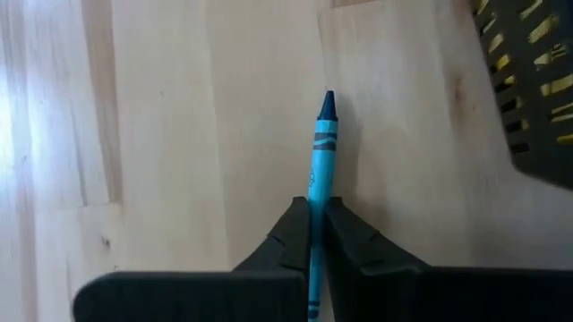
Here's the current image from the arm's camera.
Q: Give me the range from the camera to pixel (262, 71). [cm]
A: 11.2 cm or so.
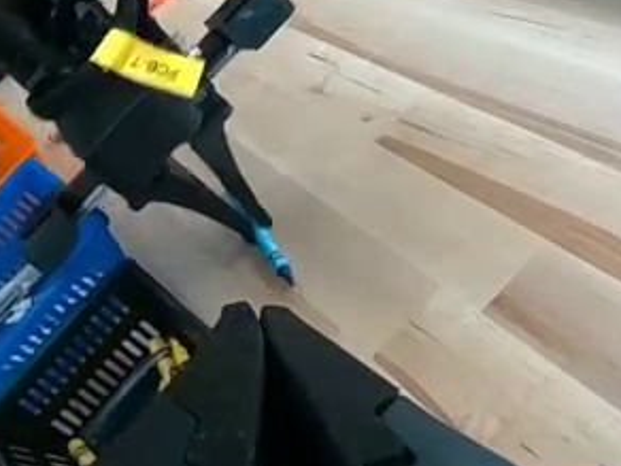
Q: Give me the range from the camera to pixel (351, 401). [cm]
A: 7.4 cm or so.
